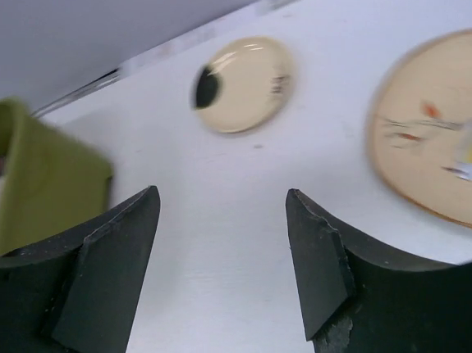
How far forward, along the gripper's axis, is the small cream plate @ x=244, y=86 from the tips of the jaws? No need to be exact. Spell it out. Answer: Twenty-nine centimetres
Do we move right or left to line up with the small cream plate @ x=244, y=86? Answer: Right
